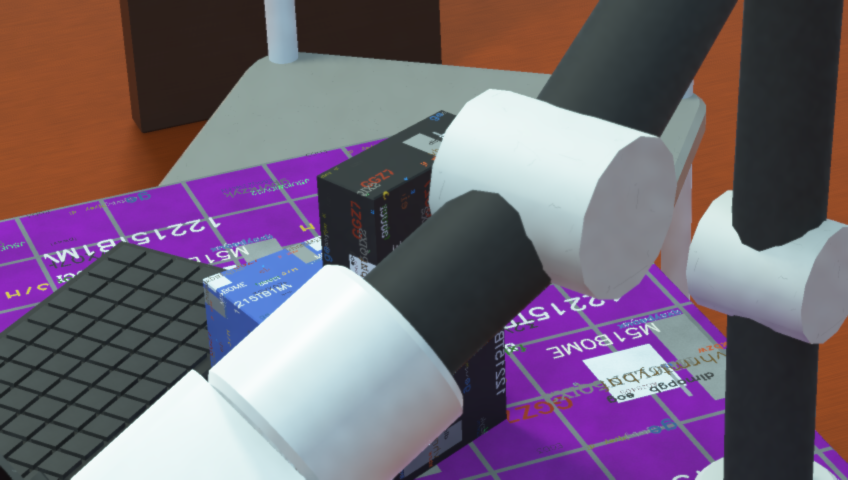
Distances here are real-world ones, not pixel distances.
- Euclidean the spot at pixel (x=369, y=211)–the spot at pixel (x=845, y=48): 2.3 m
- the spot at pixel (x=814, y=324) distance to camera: 1.1 m
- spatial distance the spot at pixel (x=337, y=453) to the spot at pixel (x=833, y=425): 1.9 m
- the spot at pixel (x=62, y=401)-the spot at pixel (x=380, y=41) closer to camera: the spot at pixel (x=62, y=401)
